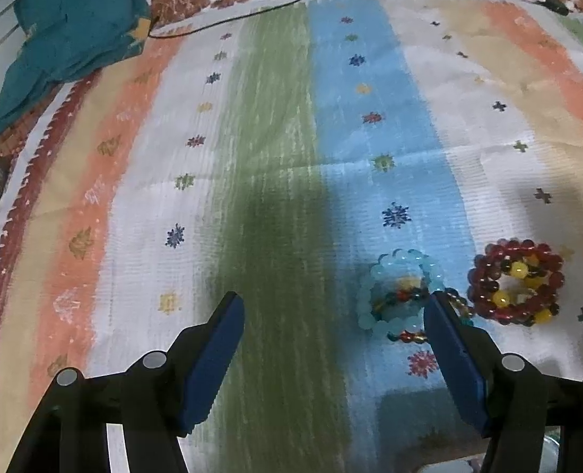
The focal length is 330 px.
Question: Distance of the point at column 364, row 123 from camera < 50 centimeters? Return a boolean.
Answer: True

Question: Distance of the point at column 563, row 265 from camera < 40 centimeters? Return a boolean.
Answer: True

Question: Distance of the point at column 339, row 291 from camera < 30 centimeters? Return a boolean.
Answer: True

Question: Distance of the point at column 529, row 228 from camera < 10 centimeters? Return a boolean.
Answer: False

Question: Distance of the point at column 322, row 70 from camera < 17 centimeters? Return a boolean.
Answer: False

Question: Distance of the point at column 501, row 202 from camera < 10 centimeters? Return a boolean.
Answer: False

